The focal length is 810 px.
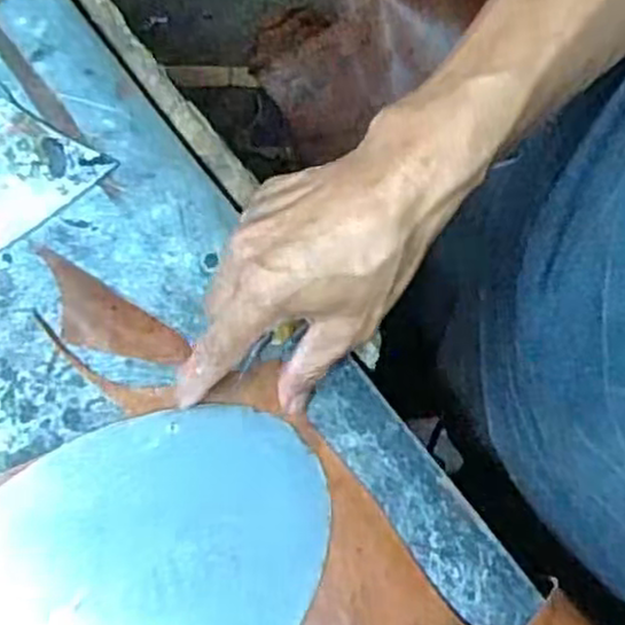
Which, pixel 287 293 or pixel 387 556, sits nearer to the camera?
pixel 287 293

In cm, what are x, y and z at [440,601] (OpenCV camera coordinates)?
(6.2, 13.9, 39.4)

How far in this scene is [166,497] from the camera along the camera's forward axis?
40.2 centimetres

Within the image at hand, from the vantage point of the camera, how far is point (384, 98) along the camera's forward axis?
4.782 feet

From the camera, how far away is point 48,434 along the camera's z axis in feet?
1.34

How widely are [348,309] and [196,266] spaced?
0.365 ft

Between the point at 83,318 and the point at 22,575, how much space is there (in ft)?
0.42

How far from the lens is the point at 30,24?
0.46m

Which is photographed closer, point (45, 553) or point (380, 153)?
point (380, 153)

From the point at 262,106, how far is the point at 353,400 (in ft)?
3.79

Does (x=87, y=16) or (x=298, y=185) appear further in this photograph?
(x=87, y=16)

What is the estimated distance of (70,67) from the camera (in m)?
0.46

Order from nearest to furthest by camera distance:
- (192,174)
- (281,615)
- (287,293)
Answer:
(287,293) < (281,615) < (192,174)

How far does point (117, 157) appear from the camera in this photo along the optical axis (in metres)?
0.45

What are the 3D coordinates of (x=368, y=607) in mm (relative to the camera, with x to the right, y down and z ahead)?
(27, 141, 392)

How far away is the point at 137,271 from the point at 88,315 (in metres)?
0.04

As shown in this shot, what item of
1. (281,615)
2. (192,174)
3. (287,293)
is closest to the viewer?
(287,293)

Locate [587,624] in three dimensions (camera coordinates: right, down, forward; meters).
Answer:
(0.132, 0.149, 0.394)

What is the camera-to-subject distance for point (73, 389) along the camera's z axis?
41.6 cm

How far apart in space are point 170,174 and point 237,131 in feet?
3.51

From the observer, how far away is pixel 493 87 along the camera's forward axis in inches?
13.15

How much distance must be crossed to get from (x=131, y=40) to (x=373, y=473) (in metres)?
0.28

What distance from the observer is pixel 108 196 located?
0.44 metres
